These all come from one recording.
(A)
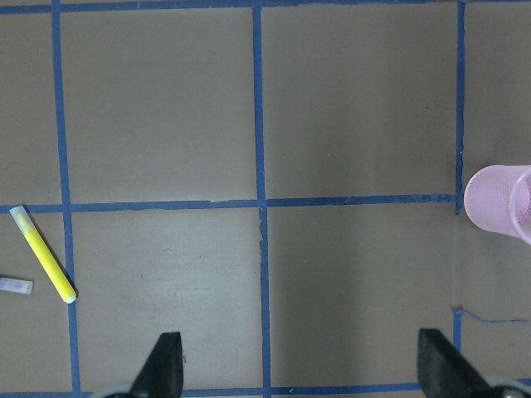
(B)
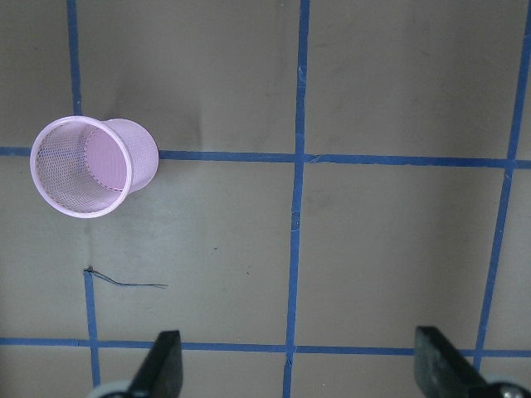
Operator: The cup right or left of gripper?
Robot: left
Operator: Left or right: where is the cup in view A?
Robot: right
